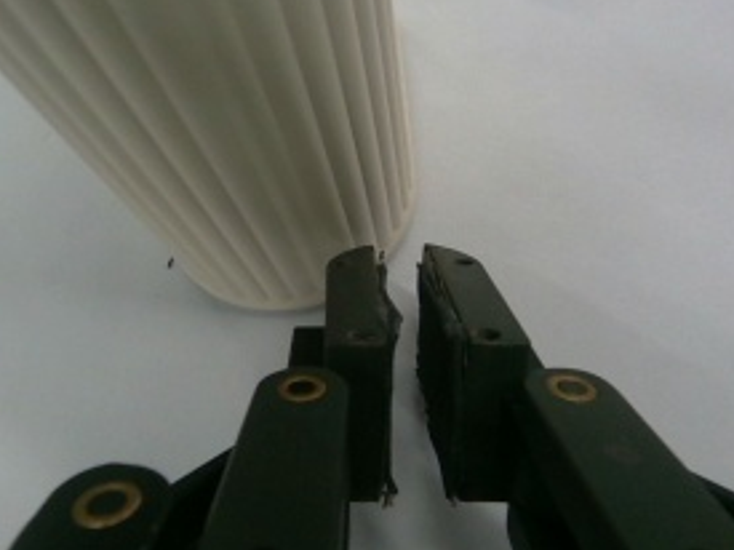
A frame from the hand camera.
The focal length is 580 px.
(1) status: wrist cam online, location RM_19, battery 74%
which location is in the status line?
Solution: The location given is RM_19.
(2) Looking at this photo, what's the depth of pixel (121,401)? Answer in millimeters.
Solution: 117 mm
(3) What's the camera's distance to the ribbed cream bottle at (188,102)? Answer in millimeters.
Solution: 61 mm
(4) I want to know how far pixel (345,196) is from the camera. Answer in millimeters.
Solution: 85 mm
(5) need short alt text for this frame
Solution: A black gripper points toward a cream, ridged object on a plain white surface.
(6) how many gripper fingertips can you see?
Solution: There are two gripper fingertips in view.
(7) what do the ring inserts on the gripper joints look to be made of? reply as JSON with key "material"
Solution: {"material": "metal"}
